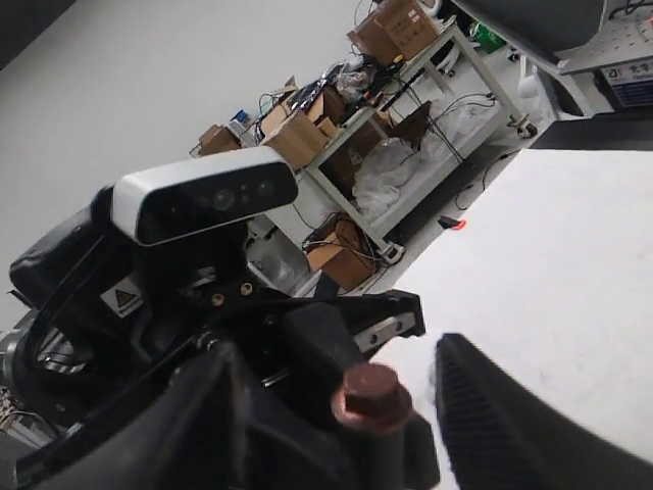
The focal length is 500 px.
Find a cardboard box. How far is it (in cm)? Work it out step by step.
Pixel: (337, 257)
Endpoints: (326, 235), (357, 285)
Apparent size = √((357 − 326)² + (285 − 235)²) = 59 px
Actual size ≈ 30.0 cm
Depth = focal length × actual size ÷ apparent size = 500 × 30.0 ÷ 59 = 254.2 cm
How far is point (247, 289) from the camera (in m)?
0.243
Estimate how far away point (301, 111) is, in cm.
219.1
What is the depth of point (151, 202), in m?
0.205
